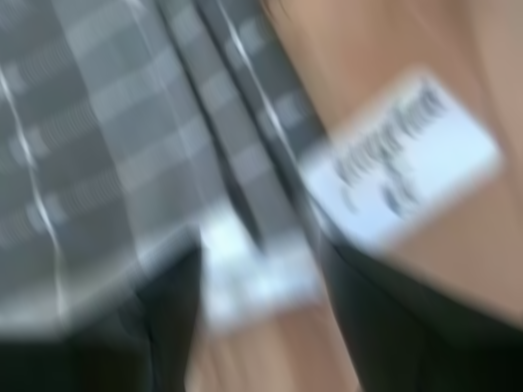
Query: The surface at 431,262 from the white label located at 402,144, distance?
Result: 43mm
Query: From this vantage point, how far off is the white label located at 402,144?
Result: 138mm
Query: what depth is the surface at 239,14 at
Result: 149mm
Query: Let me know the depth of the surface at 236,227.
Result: 141mm
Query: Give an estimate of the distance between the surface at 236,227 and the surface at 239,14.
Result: 85mm
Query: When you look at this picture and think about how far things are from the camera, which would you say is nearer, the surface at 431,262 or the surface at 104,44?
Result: the surface at 431,262
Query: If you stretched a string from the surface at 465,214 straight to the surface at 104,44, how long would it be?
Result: 156mm
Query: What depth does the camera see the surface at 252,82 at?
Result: 146mm
